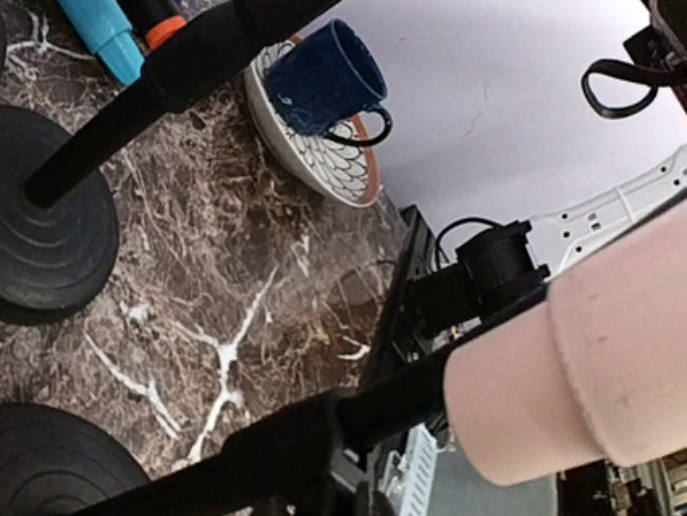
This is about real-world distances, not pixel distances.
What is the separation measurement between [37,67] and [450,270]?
1.392 ft

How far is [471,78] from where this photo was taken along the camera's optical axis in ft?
2.235

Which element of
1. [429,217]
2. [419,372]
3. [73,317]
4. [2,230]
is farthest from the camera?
[429,217]

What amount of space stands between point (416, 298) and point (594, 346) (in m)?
0.513

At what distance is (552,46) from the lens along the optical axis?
25.12 inches

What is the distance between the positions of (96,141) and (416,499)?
0.382 m

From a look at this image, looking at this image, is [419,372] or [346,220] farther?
[346,220]

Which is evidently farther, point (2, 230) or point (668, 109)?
point (668, 109)

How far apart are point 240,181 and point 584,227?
31.2cm

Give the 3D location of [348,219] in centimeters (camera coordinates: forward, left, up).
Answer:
(56.2, -0.5, 3.9)

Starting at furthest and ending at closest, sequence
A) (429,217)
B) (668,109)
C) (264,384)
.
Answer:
(429,217), (668,109), (264,384)

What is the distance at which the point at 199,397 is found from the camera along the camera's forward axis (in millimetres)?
290

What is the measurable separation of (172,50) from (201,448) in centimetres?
20.1

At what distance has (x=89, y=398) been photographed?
229 mm

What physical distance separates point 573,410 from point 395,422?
44 mm

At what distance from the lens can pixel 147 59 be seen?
17.1 cm

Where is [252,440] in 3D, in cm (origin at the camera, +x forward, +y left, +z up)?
(11.4, 1.9, -4.0)

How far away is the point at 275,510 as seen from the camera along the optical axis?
79 millimetres

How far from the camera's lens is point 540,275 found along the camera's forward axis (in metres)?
0.501

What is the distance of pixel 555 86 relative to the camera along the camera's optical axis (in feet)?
2.169

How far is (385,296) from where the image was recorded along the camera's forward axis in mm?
564

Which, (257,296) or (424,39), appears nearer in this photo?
(257,296)

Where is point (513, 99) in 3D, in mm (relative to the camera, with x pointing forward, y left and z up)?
(682, -224, 204)
